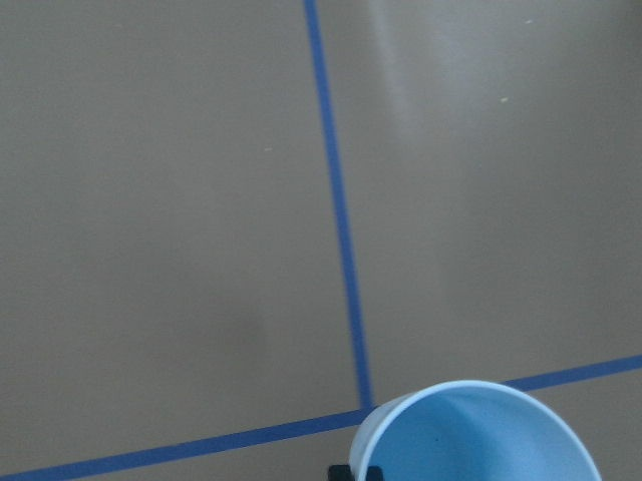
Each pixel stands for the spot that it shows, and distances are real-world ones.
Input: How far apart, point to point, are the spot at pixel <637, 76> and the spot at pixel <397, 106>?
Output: 8.9 inches
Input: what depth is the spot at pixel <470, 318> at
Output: 13.9 inches
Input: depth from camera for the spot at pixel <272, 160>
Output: 14.1 inches
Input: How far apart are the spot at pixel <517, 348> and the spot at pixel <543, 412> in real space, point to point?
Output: 6.6 inches
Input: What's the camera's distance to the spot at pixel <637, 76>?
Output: 16.3 inches
